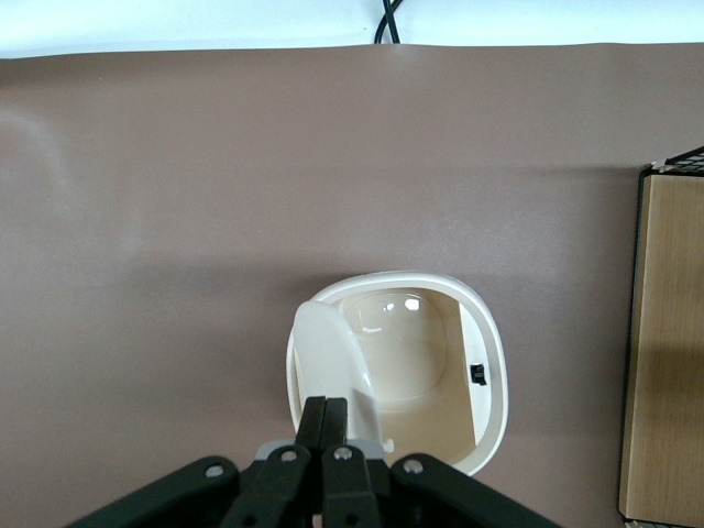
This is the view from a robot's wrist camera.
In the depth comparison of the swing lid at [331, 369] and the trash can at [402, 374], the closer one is the swing lid.
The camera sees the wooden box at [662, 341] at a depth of 0.351 m.
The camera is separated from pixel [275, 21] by 0.405 m.
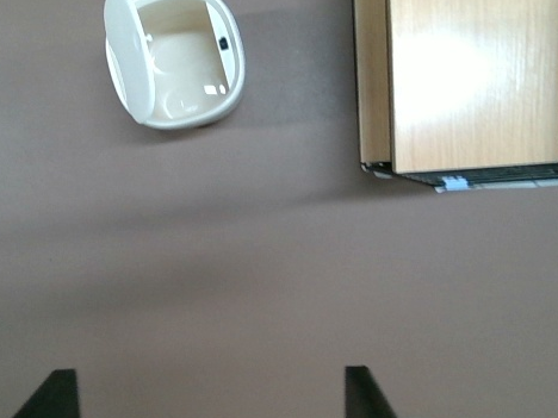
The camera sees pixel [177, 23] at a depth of 0.521 m.
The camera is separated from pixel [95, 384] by 0.625 m.
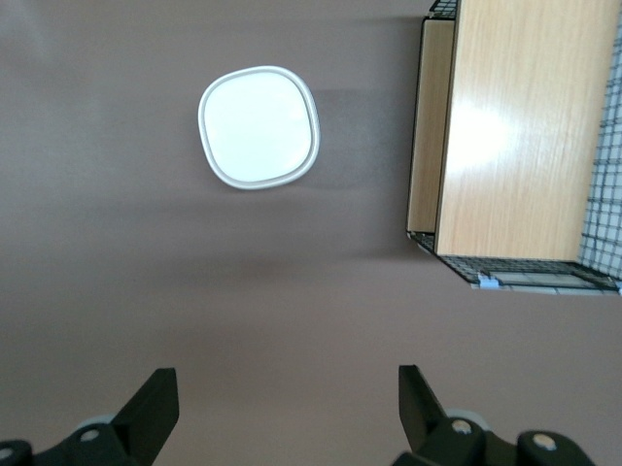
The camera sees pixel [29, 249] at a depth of 0.586 m.
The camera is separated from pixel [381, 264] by 0.572 m.
